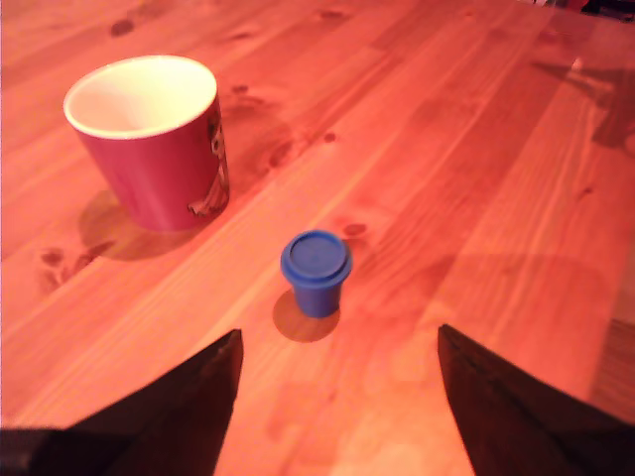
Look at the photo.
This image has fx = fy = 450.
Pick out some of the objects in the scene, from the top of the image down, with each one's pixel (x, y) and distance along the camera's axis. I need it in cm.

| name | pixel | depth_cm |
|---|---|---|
| red cup | [151, 125] | 29.7 |
| small blue plastic cup | [317, 264] | 22.1 |

